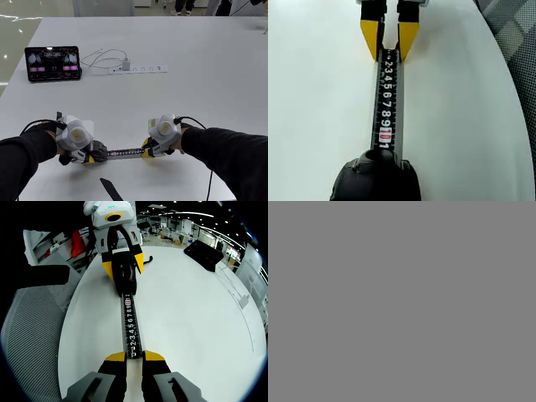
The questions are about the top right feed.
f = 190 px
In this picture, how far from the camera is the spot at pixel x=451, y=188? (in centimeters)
16.0 cm
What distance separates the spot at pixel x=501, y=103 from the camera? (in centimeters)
21.3 cm
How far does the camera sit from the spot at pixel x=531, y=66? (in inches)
9.1 in
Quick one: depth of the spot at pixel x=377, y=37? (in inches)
8.1 in
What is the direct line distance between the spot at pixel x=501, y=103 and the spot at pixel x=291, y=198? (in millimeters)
255 mm
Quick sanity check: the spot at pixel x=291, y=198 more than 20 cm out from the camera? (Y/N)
N
